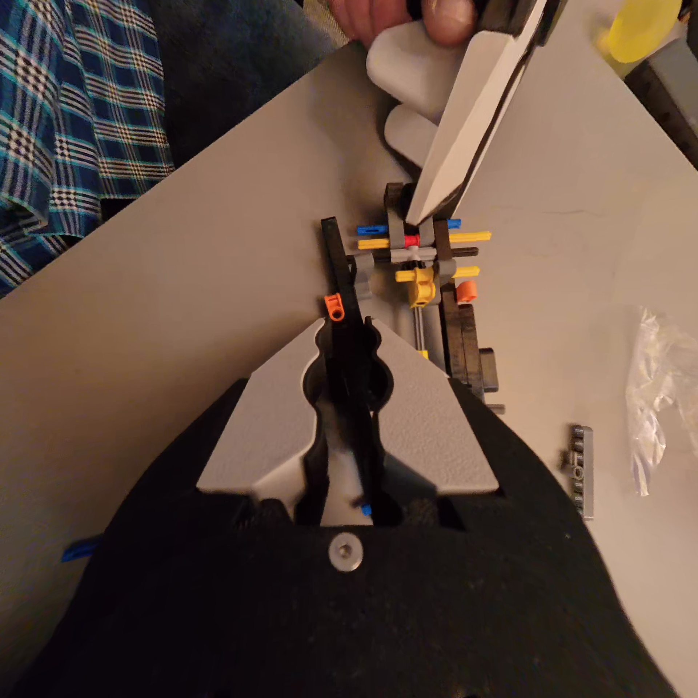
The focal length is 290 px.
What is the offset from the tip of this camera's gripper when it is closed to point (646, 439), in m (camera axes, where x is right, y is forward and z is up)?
(0.202, 0.047, -0.077)

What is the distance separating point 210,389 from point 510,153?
240mm

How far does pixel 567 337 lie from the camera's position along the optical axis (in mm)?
194

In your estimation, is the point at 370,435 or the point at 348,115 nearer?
the point at 370,435

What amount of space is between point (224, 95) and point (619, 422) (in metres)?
0.360

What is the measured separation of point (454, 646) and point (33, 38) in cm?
18.6

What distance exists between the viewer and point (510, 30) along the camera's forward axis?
9.9 cm

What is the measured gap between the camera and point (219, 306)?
0.470 ft

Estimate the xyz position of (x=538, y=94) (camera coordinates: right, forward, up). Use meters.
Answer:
(0.138, 0.213, 0.185)

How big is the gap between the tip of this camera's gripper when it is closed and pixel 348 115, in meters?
0.124

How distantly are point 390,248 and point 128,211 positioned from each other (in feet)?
0.414

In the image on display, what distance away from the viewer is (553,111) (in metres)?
0.214

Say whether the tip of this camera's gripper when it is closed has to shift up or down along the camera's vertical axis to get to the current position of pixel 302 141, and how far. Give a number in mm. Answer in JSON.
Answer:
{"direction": "up", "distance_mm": 101}

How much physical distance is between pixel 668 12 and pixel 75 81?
1.376ft

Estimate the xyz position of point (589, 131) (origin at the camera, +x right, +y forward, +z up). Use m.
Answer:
(0.181, 0.221, 0.164)

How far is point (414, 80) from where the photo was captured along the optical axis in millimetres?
121

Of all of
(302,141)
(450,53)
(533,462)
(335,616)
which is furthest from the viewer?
(302,141)

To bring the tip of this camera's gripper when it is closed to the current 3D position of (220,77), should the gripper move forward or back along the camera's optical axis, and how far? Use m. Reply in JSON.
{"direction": "forward", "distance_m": 0.058}

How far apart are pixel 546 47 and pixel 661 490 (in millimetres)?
328

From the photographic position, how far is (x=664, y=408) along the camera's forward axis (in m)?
0.206

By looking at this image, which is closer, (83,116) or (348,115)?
(83,116)

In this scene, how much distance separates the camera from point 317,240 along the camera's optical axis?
0.523ft

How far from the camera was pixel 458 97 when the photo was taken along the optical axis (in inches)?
4.31

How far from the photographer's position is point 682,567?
0.636 ft

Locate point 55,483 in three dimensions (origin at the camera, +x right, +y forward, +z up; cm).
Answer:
(-11.9, 11.9, -5.5)

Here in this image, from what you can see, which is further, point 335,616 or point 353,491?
point 353,491

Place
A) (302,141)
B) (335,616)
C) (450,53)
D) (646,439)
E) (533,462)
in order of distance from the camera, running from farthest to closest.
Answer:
(646,439) → (302,141) → (450,53) → (533,462) → (335,616)
